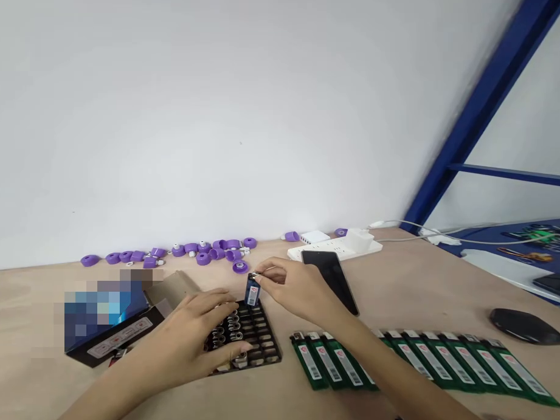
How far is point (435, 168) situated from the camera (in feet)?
1.90

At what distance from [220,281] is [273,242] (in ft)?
0.73

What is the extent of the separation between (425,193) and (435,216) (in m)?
0.20

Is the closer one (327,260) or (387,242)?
(327,260)

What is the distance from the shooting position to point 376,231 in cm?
68.1

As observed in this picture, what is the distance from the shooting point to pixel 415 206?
661mm

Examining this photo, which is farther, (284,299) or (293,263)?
(293,263)

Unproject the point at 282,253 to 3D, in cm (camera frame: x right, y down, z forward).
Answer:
(0.2, 16.5, 55.5)

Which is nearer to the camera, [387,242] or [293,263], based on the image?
[293,263]

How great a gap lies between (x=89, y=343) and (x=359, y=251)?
56.7 centimetres

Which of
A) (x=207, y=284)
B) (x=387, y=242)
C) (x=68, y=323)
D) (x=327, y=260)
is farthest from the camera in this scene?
(x=387, y=242)

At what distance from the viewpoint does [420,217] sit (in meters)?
0.67

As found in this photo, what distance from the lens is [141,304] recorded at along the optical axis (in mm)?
266

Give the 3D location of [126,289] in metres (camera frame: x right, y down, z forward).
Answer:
(-0.321, 0.226, 0.328)

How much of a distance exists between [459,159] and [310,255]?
448 millimetres

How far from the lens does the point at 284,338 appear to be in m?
0.32

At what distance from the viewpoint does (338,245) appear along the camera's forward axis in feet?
1.81

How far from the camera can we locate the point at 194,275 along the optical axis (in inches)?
16.94

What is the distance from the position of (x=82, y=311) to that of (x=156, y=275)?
0.566 ft

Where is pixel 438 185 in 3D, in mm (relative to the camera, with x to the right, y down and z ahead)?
(378, -83, 599)

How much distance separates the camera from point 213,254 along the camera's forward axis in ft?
1.57

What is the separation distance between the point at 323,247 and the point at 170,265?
0.41 metres

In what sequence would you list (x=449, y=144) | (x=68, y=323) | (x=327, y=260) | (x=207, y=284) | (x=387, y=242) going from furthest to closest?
(x=387, y=242) > (x=449, y=144) > (x=327, y=260) > (x=207, y=284) > (x=68, y=323)
